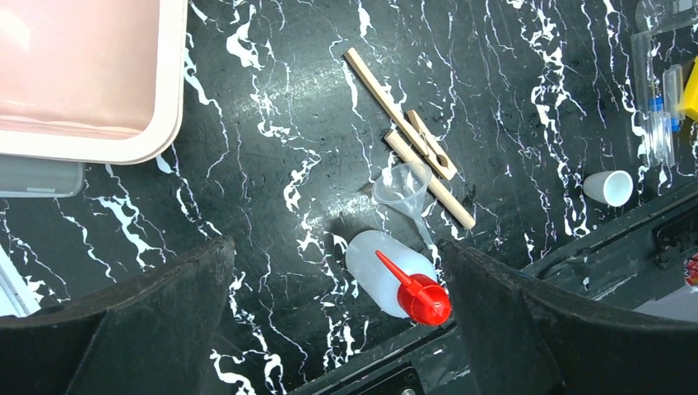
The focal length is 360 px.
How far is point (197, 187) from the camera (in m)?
0.341
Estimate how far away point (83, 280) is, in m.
0.326
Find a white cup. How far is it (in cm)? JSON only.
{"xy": [607, 187], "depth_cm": 43.7}
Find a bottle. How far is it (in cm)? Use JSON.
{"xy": [408, 302], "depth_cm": 27.1}
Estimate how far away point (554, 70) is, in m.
0.433
